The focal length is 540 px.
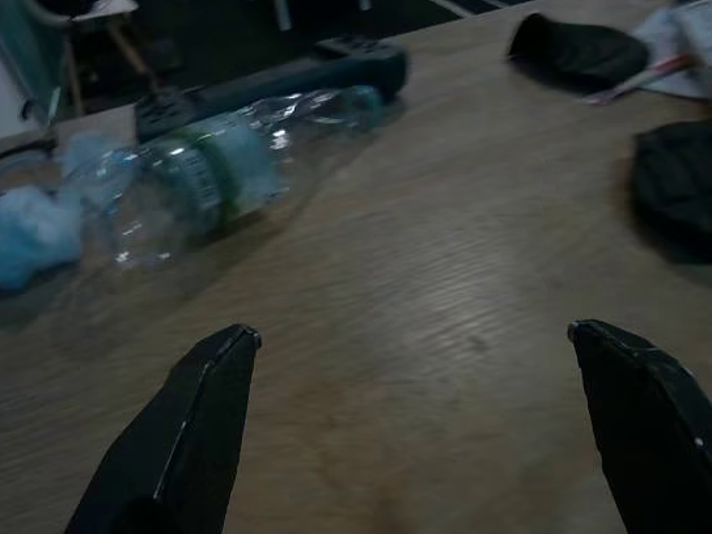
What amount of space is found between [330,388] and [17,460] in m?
0.126

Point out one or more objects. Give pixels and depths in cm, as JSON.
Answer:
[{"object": "bottle", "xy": [217, 176], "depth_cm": 29.9}]

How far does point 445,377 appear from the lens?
0.219 meters

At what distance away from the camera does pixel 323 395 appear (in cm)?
22.1

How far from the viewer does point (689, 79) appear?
387 millimetres

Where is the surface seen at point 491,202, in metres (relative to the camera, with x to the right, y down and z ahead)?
(0.078, -0.037, 0.308)

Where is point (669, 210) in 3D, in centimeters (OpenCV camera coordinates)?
(15.1, -2.8, 25.4)

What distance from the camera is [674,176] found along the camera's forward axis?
270 millimetres

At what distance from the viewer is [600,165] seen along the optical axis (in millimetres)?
322

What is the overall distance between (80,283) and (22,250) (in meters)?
0.032

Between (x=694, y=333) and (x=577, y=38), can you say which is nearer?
(x=694, y=333)

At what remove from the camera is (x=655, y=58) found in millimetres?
420

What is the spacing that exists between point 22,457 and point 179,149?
162mm

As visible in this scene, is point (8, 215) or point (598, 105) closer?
point (8, 215)

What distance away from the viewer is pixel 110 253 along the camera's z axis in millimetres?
319

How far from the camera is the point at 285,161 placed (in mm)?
373

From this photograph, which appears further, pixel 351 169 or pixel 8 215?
pixel 351 169

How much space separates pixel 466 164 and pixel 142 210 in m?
0.199
